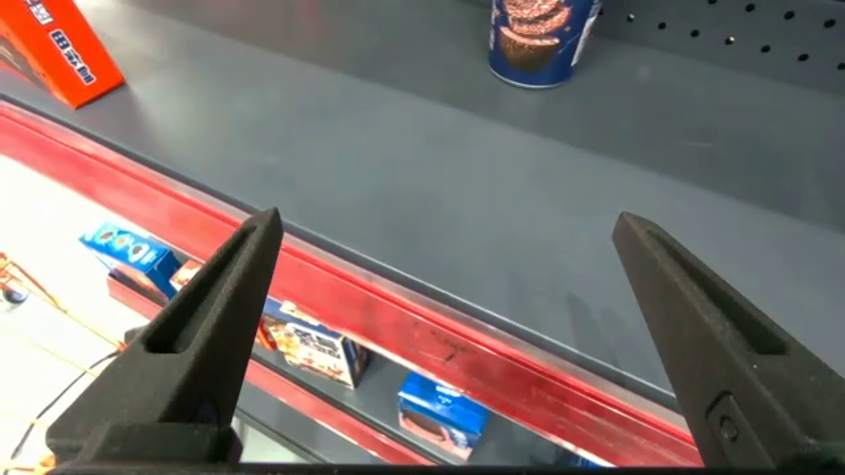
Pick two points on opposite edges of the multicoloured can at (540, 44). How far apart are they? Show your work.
Physical span ≈ 6.7 cm
Opposite edges: (490, 44), (584, 44)
Apparent span = 584 - 490 = 94 px
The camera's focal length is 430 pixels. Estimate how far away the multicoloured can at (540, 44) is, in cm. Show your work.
Depth = focal length · physical span / apparent span = 430 · 6.7 / 94 = 30.6 cm
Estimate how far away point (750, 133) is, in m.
0.292
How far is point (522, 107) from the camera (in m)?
0.305
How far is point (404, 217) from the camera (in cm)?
24.5
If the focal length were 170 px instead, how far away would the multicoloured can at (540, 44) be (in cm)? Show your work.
Depth = focal length · physical span / apparent span = 170 · 6.7 / 94 = 12.1 cm
